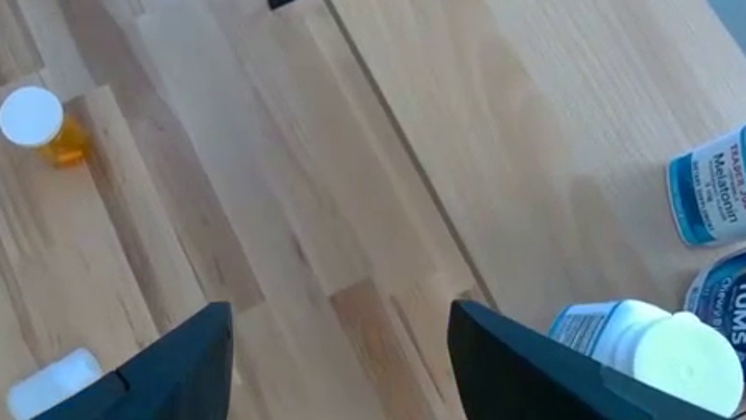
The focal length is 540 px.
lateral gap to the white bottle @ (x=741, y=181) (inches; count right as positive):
+7
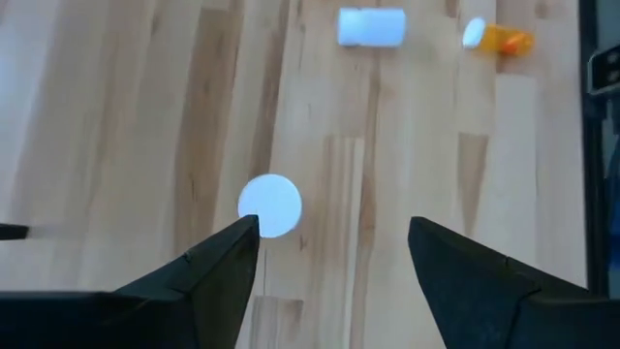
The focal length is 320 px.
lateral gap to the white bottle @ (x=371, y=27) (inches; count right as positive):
+2
